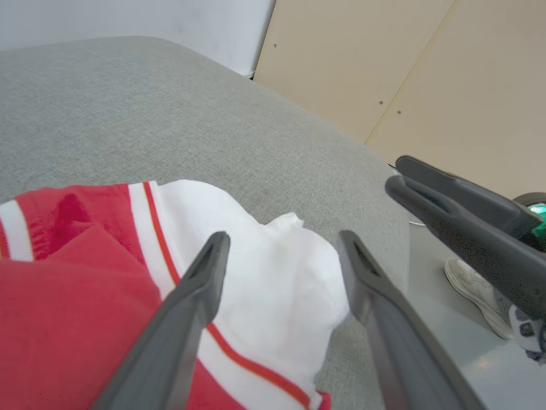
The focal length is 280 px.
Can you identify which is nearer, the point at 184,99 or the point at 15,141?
the point at 15,141

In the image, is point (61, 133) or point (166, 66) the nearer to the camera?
point (61, 133)

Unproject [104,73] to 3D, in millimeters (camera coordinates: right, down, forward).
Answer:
(-177, -139, 285)

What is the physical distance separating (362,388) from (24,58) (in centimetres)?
39.4

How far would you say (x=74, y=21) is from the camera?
0.47m

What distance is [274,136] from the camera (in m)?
0.31

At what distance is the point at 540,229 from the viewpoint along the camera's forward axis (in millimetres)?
129

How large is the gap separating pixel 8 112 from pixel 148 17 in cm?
55.3

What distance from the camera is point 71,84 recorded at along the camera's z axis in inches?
9.73

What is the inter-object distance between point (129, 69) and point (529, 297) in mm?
386

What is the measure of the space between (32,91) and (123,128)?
0.278ft

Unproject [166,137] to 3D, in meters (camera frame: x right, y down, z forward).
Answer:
(-0.088, -0.056, 0.231)

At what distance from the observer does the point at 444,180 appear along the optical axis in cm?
14.8

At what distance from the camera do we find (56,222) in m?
0.13

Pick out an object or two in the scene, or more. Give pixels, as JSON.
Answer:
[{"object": "white shoe", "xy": [472, 285]}, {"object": "garment", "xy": [265, 274]}]

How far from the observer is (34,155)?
0.17m

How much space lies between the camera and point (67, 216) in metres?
0.13

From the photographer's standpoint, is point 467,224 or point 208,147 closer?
point 467,224
